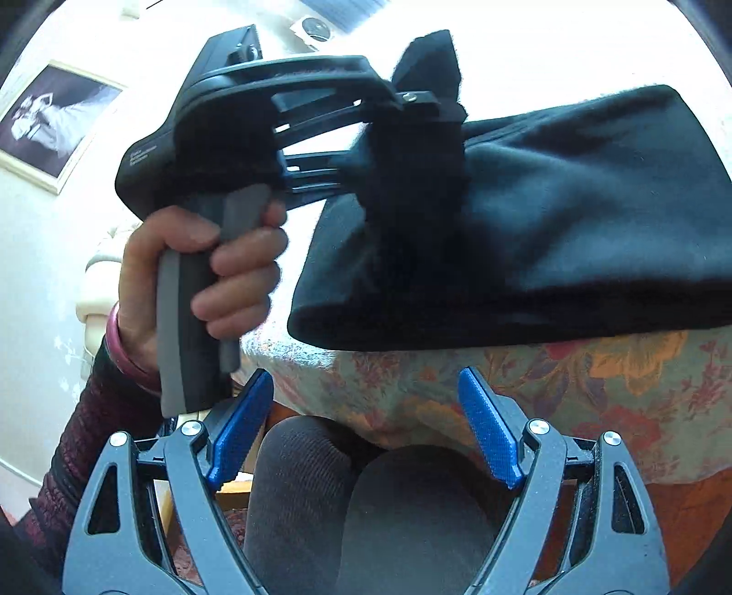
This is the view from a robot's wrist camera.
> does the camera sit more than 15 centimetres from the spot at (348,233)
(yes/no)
Yes.
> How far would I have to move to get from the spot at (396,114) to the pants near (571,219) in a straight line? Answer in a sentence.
In the real scene, the spot at (396,114) and the pants near (571,219) are separated by 10.8 centimetres, point to point.
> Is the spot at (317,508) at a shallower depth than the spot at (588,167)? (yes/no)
No.
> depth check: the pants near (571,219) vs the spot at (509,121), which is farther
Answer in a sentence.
Comparing the pants near (571,219) with the spot at (509,121), the object at greater depth is the spot at (509,121).
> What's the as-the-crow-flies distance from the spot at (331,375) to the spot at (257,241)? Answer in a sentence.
The spot at (331,375) and the spot at (257,241) are 19.6 centimetres apart.
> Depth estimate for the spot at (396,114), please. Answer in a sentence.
From where the picture was taken, the spot at (396,114) is about 10.4 centimetres away.
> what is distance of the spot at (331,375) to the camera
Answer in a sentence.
The distance between the camera and the spot at (331,375) comes out to 28.0 centimetres.
